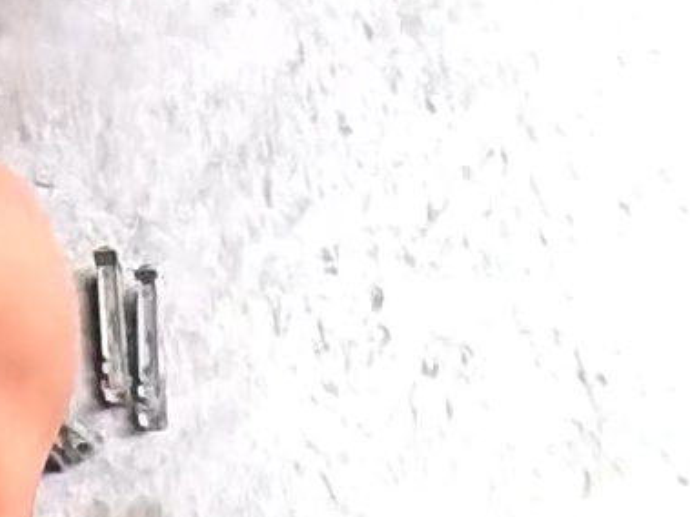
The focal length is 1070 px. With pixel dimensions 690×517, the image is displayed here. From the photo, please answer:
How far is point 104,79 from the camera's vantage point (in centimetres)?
106.7

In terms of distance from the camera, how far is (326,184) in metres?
1.02

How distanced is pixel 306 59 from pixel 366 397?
0.42 meters

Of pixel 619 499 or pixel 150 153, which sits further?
pixel 150 153

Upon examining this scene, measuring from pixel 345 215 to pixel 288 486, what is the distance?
277 mm

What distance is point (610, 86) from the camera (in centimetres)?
112.3

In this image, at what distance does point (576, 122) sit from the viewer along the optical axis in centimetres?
105.9

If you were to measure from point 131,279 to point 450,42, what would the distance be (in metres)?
0.46

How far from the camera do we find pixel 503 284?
3.216ft

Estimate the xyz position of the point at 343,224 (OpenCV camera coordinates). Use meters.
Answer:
(-0.002, -0.031, 0.996)

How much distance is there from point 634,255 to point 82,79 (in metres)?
0.56

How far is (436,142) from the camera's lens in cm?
107.1

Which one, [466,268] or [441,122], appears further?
[441,122]

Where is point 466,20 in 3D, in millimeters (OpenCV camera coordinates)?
(133, -260, 1183)

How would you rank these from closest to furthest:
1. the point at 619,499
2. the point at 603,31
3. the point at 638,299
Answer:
the point at 619,499
the point at 638,299
the point at 603,31

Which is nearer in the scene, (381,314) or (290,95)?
(381,314)

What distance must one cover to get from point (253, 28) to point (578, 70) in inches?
14.31

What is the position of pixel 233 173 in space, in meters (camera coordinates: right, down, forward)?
(-0.107, -0.082, 1.027)

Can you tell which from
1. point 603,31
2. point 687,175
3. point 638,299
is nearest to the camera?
point 638,299

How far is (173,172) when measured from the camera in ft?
3.37

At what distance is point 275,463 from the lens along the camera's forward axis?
2.796ft

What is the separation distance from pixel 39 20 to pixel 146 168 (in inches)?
9.73

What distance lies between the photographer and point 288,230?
0.99m
